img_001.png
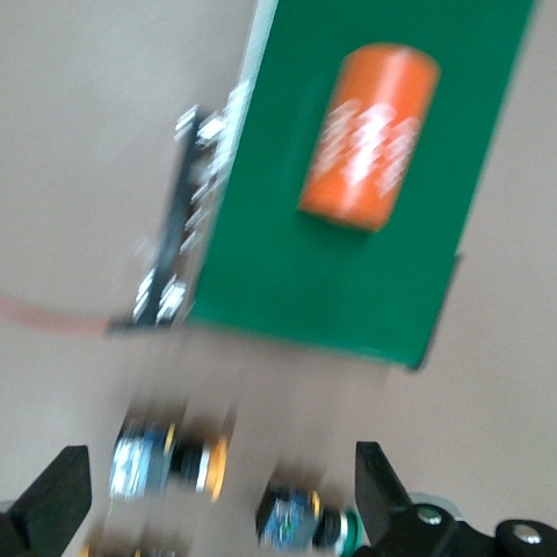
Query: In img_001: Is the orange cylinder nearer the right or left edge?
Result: right
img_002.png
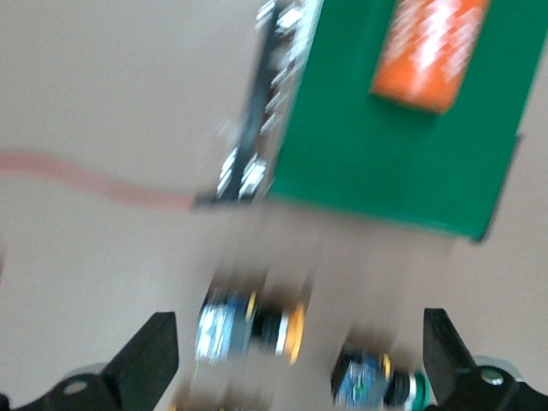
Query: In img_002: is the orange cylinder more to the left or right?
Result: right
